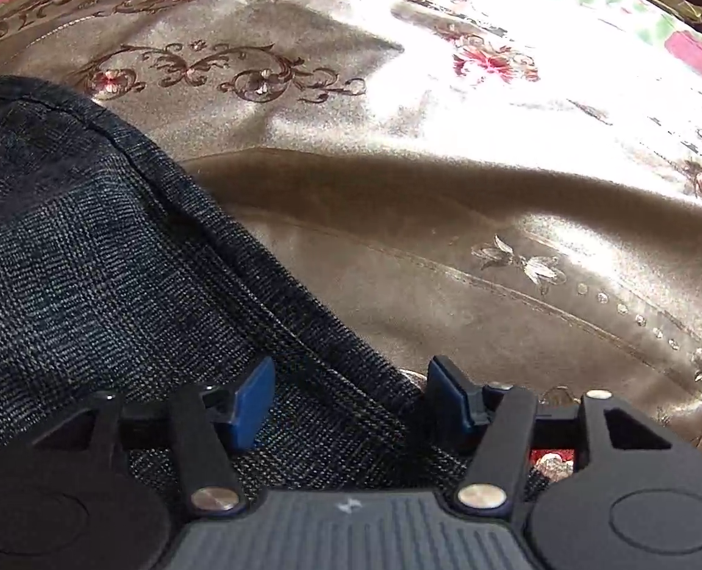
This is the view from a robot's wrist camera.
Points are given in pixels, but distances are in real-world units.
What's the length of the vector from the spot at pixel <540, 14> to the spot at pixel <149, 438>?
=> about 0.466 meters
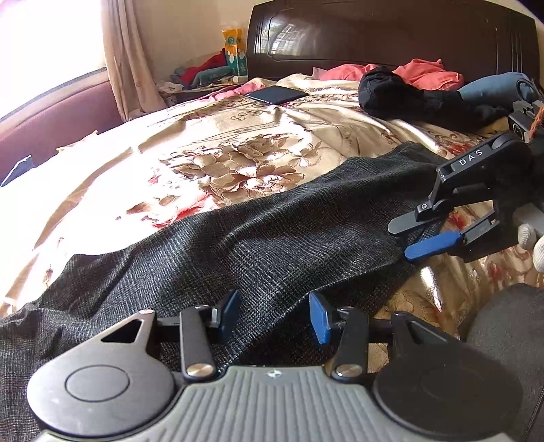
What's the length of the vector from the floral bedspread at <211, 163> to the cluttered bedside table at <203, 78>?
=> about 1.513 meters
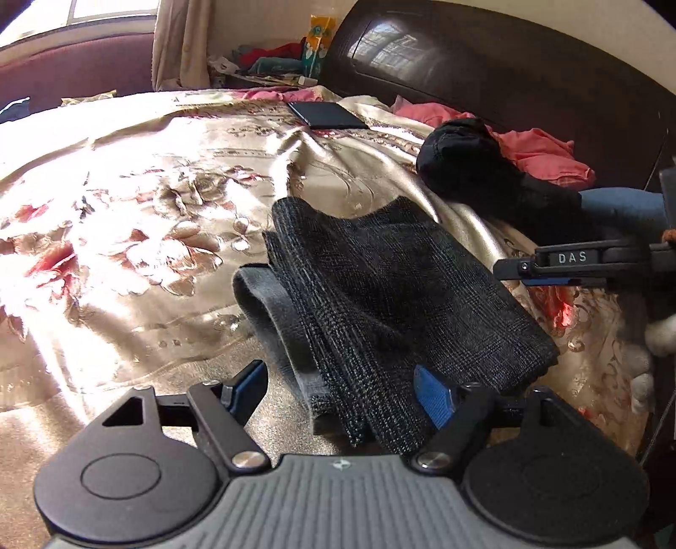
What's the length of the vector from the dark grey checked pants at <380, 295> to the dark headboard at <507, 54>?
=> about 1.036 meters
